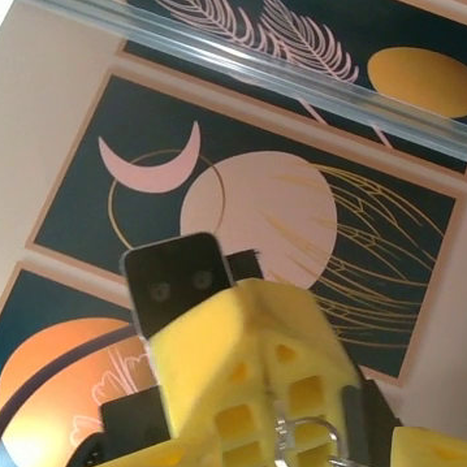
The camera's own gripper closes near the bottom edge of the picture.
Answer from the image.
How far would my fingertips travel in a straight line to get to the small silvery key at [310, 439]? ~4.4 cm
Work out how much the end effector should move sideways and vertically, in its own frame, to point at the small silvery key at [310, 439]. right 0.2 cm / down 2.9 cm
